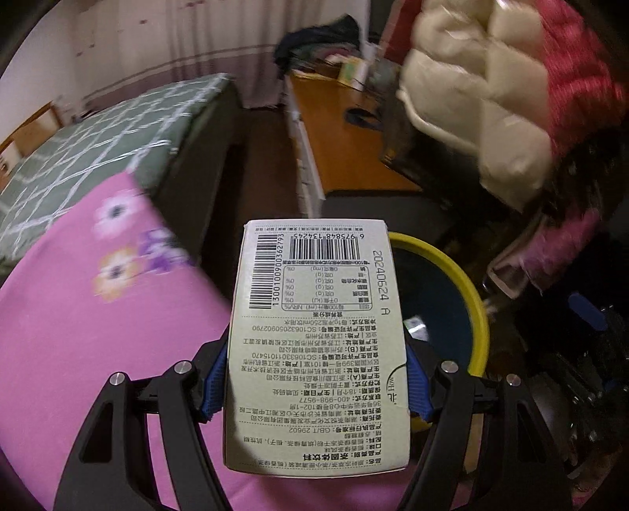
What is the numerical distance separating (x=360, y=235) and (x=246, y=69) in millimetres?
2821

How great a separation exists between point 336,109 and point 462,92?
807mm

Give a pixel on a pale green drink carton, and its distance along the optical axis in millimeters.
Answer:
(319,315), 94 millimeters

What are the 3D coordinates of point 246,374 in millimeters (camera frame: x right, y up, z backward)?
(-25, -43, -82)

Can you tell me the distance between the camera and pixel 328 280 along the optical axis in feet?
0.332

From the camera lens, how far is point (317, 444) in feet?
0.226

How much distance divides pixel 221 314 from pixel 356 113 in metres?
0.940

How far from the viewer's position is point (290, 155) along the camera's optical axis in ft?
5.757

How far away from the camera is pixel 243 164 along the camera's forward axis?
1.665 meters

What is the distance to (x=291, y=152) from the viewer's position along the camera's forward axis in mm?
1771

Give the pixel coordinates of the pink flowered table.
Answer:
(79,334)

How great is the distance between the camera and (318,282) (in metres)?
0.101

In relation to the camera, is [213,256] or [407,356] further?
[213,256]

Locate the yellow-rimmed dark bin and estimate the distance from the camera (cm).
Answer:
[476, 299], 24.7 cm

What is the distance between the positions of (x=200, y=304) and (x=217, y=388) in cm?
12.2

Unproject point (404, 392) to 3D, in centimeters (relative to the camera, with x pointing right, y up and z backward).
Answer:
(3.5, -5.1, -7.8)

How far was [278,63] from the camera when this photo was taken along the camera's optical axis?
1590mm

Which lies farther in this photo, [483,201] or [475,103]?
[483,201]

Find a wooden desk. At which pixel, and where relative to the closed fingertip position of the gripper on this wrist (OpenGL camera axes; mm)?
(354, 134), offset (148, 468, -621)

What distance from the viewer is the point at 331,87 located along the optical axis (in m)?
1.184

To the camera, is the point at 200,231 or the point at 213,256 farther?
the point at 213,256
